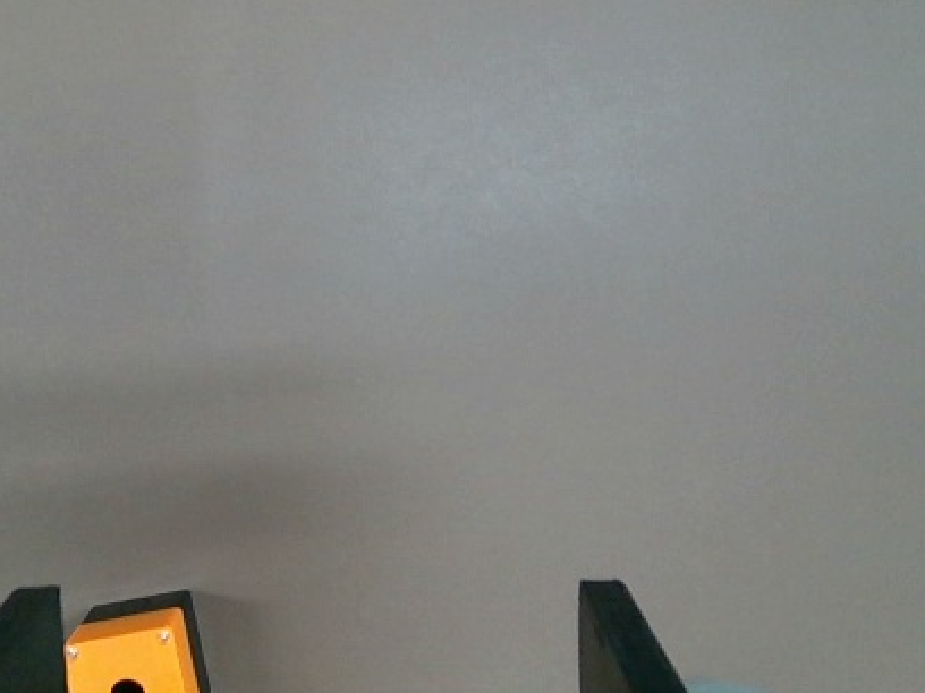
### Relative to my fingertips, how far to the side is the orange box at pixel x=134, y=655 (cm)?
14.0 cm to the left.

### Quick one: depth of the orange box at pixel x=134, y=655 (cm)?
55.0 cm.

### What's the end-effector-frame vertical offset between the gripper's line and the orange box at pixel x=134, y=655 (cm)?
22.1 cm down.

